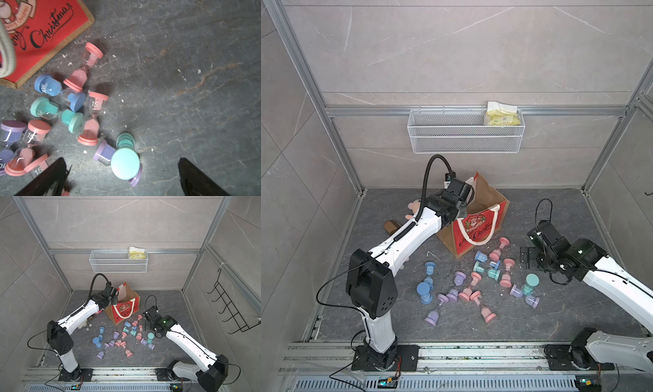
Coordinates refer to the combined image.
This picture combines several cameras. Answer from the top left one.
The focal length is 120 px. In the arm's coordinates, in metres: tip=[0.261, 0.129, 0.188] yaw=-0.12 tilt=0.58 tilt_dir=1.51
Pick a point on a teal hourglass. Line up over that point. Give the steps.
Teal hourglass: pixel (125, 163)
Going straight down, the gripper lands at: (128, 129)
Gap right in the image: about -0.003 m
Gap up in the image: about -0.033 m
Image right, in the arm's axes = (cos(yaw), sin(yaw)) = (cos(-0.12), sin(-0.12)) = (0.993, -0.120)
Image up, in the arm's axes = (-sin(yaw), cos(yaw)) = (0.120, 0.993)
Move = gap right * image right + gap up * image up = -0.003 * (0.993, -0.120) + (-0.033) * (0.120, 0.993) = (-0.007, -0.032) m
Target = tip + move = (0.261, 0.129) + (-0.007, -0.032) = (0.254, 0.097) m
Length of the move = sqrt((-0.007)^2 + (-0.032)^2) = 0.033 m
Lined up before the move (within 0.02 m)? 0.033 >= 0.02, so no
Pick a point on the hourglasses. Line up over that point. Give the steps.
Hourglasses: pixel (93, 118)
Going straight down, the gripper lands at: (128, 129)
Gap right in the image: about -0.080 m
Gap up in the image: about 0.025 m
Image right, in the arm's axes = (cos(yaw), sin(yaw)) = (cos(-0.12), sin(-0.12)) = (0.993, -0.120)
Image up, in the arm's axes = (-sin(yaw), cos(yaw)) = (0.120, 0.993)
Move = gap right * image right + gap up * image up = -0.080 * (0.993, -0.120) + 0.025 * (0.120, 0.993) = (-0.076, 0.034) m
Target = tip + move = (0.261, 0.129) + (-0.076, 0.034) = (0.185, 0.163) m
Length of the move = sqrt((-0.076)^2 + 0.034^2) = 0.083 m
Lined up before the move (within 0.02 m)? 0.083 >= 0.02, so no
